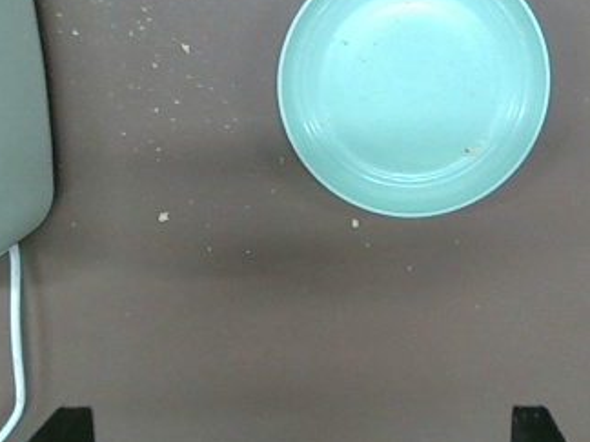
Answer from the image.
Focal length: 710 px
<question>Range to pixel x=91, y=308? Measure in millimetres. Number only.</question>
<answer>597</answer>
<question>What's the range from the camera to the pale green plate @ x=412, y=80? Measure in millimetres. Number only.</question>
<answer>518</answer>
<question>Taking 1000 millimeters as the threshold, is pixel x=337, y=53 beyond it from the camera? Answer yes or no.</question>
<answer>no</answer>
